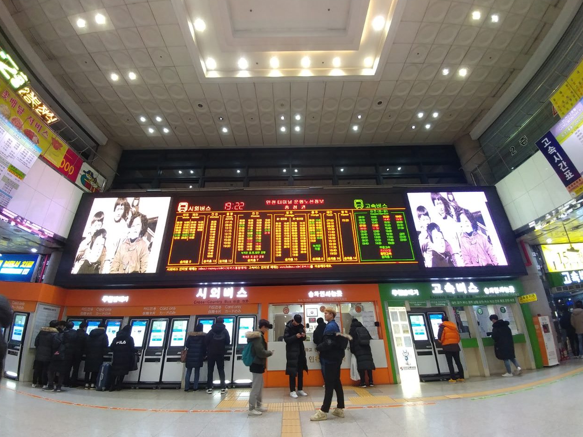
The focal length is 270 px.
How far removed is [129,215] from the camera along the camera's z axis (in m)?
8.16

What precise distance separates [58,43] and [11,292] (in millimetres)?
6803

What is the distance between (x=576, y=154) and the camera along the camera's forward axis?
635 cm

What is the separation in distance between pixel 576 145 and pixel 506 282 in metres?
3.95

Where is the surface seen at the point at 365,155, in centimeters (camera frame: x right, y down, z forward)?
(297, -253, 1094)

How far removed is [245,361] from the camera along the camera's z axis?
443 cm

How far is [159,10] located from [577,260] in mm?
14255

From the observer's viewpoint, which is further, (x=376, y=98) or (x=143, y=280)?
(x=376, y=98)

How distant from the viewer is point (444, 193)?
336 inches

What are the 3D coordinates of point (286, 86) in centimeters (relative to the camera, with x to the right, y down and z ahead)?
(-15, -406, 844)

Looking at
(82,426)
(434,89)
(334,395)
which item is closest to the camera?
(82,426)

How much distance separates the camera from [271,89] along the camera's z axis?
851 centimetres

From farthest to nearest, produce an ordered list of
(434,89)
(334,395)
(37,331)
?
(434,89)
(37,331)
(334,395)

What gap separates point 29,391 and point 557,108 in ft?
44.3

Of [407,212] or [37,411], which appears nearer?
[37,411]

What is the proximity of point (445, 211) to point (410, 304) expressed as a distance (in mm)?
3008

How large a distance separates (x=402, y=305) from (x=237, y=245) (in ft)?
15.8

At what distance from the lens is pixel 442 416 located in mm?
3785

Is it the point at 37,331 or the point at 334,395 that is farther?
the point at 37,331

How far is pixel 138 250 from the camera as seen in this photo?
7580mm

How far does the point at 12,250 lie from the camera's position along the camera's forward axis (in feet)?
28.1

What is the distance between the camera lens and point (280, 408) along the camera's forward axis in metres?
4.61

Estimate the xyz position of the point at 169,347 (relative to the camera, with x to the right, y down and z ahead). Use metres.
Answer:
(-3.22, 3.40, 7.27)
